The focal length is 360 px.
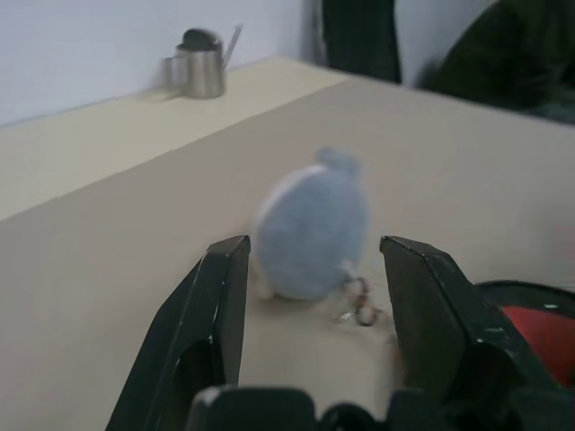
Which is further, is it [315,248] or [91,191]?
[91,191]

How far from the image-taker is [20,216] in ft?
1.039

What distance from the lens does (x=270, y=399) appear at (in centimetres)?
5.5

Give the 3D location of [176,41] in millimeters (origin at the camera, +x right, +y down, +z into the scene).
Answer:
(-186, -296, 586)

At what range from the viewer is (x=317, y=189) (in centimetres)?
20.9

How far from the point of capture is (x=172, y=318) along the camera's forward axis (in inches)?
2.54

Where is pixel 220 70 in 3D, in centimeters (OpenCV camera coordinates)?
(-10.9, -24.1, 57.1)

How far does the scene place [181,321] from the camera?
62 mm

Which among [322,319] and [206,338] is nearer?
[206,338]

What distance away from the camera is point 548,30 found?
0.890m

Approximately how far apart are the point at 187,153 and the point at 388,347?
32.9 cm

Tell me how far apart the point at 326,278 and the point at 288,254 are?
3.5cm

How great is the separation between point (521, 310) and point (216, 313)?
0.228 meters

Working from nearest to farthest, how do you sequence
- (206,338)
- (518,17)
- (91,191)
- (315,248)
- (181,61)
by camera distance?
(206,338) → (315,248) → (91,191) → (181,61) → (518,17)

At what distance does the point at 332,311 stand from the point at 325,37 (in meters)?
0.737

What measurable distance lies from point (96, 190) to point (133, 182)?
0.036 metres

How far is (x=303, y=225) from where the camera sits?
0.699ft

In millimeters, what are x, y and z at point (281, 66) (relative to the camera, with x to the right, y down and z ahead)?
(-14, -335, 777)

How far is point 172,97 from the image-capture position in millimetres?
585

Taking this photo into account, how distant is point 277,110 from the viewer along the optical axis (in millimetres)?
562

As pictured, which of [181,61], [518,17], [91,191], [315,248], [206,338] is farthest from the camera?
[518,17]

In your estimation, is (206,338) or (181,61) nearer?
(206,338)

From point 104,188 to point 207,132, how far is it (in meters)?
0.154
